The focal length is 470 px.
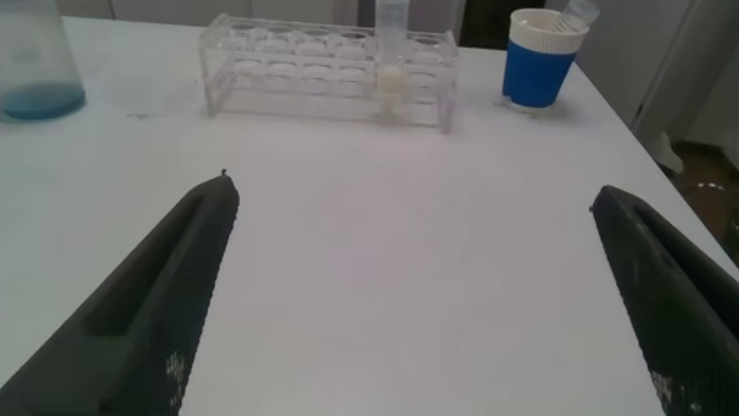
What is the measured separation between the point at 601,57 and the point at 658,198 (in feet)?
4.207

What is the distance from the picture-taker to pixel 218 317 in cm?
27.3

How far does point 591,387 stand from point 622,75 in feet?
4.965

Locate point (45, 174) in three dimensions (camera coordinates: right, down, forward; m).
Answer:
(-0.258, -0.027, 0.374)

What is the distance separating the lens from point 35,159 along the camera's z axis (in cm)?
38.8

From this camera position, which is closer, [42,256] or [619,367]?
[619,367]

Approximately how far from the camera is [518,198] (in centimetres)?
38.3

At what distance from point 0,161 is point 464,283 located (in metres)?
0.381

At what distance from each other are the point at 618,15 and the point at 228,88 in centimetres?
136.0

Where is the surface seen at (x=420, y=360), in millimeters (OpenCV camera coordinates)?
(28, 84, 257)

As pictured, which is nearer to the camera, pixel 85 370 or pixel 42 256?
pixel 85 370

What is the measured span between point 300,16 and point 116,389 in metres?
1.210

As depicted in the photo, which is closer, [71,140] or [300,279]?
[300,279]

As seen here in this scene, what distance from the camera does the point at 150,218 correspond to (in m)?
0.338

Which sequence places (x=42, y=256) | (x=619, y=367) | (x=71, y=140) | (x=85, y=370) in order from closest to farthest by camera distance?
1. (x=85, y=370)
2. (x=619, y=367)
3. (x=42, y=256)
4. (x=71, y=140)

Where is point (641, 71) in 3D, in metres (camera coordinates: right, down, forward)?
(0.860, -0.430, 1.466)

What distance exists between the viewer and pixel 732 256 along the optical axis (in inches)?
41.55

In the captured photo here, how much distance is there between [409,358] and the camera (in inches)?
10.15

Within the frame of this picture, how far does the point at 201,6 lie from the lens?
133.6 cm

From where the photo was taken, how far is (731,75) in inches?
64.49

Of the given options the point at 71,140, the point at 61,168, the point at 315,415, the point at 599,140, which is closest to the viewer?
the point at 315,415

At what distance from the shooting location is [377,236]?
336mm

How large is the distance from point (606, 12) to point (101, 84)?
1.421 meters
